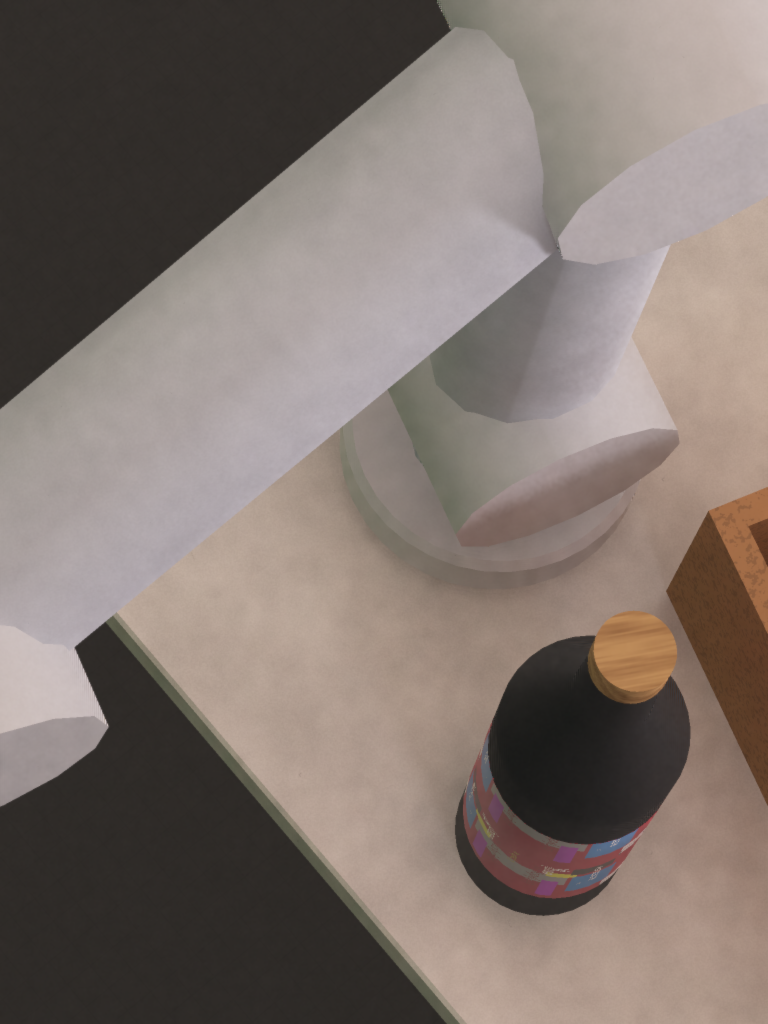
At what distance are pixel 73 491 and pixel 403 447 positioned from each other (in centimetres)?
38.4

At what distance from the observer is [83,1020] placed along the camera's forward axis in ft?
7.748

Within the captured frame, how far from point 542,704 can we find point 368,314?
0.718 feet

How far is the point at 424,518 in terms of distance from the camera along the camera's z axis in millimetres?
1469

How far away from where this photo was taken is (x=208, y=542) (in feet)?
4.907

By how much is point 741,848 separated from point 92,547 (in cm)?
45.7

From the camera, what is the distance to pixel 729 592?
1.406 meters

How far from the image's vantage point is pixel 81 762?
95.23 inches

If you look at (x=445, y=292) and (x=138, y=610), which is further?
(x=138, y=610)

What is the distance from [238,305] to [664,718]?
0.262m

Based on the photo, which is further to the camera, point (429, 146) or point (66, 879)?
point (66, 879)

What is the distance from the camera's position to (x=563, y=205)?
108.5 centimetres

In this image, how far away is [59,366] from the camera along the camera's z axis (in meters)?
1.136

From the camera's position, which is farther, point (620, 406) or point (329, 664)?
point (329, 664)

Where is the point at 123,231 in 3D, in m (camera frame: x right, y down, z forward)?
(-0.201, -0.216, 2.549)

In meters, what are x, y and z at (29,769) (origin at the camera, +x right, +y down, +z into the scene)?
(-0.125, 0.091, 1.169)

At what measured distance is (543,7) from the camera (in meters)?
1.077
